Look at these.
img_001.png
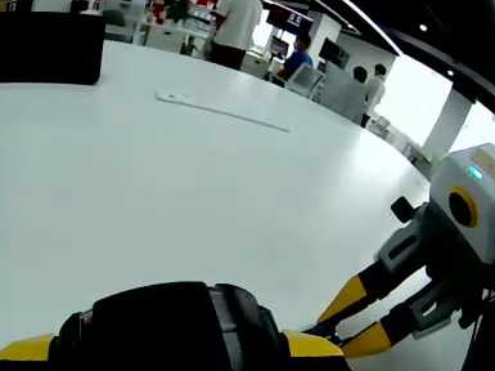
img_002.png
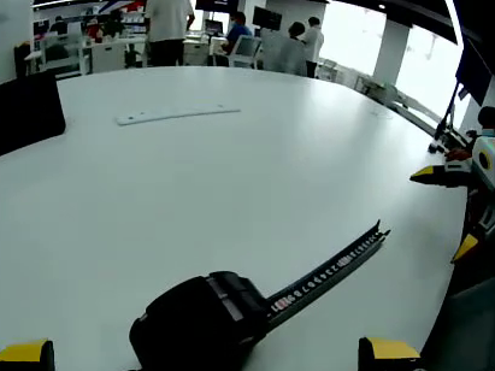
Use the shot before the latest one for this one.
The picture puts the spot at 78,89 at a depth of 13.2 inches.
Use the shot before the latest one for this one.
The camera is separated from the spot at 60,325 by 4.3 inches.
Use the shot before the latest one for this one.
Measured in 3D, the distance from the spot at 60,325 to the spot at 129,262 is 2.6 inches.
